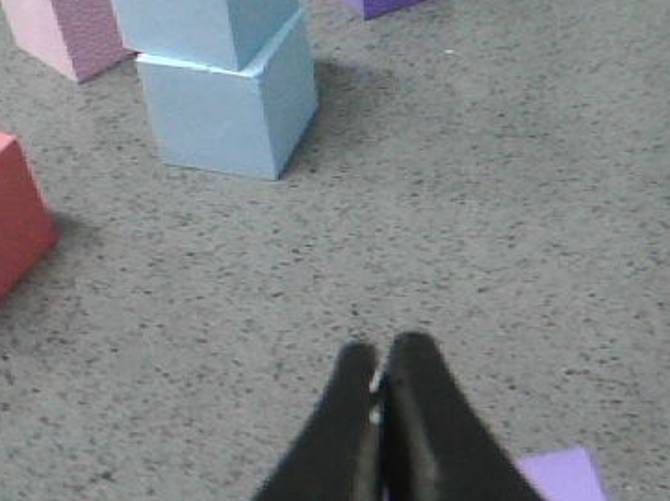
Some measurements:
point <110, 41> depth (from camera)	50.5 cm.
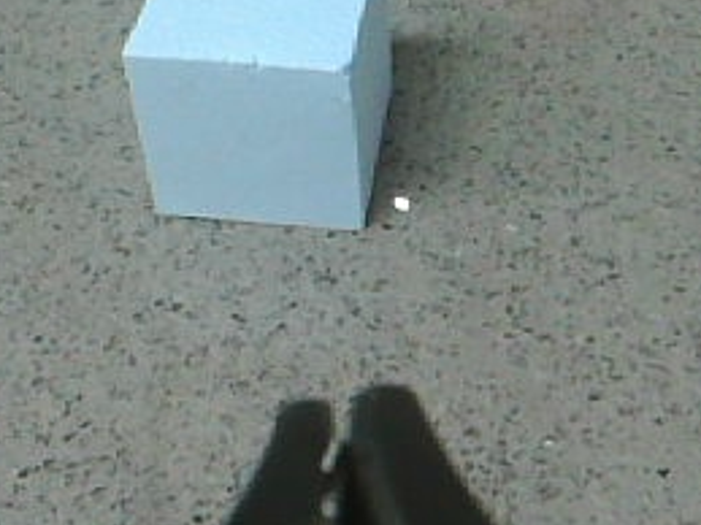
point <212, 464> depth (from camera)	32.6 cm.
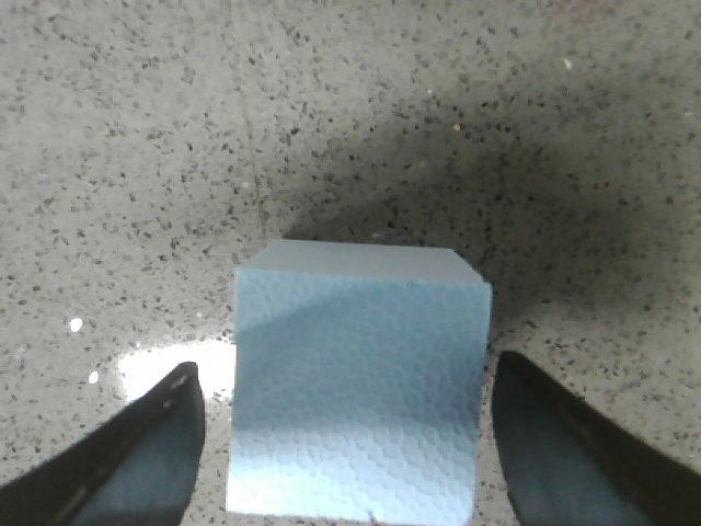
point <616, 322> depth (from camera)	18.6 cm.
